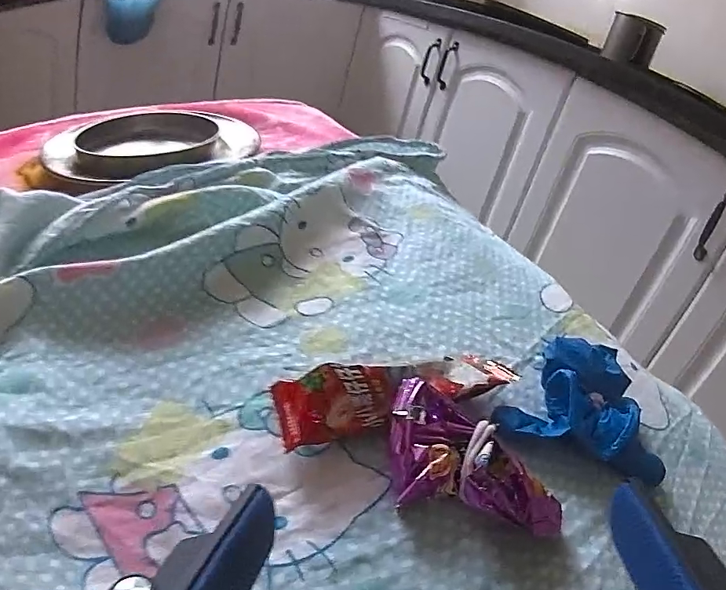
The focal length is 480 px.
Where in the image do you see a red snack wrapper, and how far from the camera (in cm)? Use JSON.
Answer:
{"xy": [332, 407], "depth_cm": 17.8}

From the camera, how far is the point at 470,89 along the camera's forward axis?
39.96 inches

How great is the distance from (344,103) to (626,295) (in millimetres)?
1111

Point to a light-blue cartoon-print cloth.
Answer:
(6, 419)

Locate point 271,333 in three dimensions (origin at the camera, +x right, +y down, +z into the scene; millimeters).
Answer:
(-44, 17, 230)

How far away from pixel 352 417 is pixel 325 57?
56.79 inches

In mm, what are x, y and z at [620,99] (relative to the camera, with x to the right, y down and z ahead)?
(418, -353, 694)

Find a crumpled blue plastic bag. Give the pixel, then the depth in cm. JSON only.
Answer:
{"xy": [587, 411], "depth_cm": 19.6}

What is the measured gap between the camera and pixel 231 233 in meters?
0.25

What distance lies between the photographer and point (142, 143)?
1.295 ft

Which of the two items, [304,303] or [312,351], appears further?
[304,303]

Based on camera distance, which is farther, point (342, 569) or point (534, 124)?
point (534, 124)

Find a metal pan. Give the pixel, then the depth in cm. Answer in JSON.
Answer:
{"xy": [147, 140], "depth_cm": 40.1}

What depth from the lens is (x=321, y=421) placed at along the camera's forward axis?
17.7 cm

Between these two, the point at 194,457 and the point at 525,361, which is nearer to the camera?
the point at 194,457

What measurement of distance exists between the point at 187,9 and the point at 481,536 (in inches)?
54.71

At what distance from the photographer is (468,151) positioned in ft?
3.45

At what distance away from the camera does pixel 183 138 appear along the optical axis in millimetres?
408

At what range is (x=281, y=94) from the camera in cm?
139.7

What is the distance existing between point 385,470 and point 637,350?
716 mm

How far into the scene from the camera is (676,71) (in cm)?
103.5
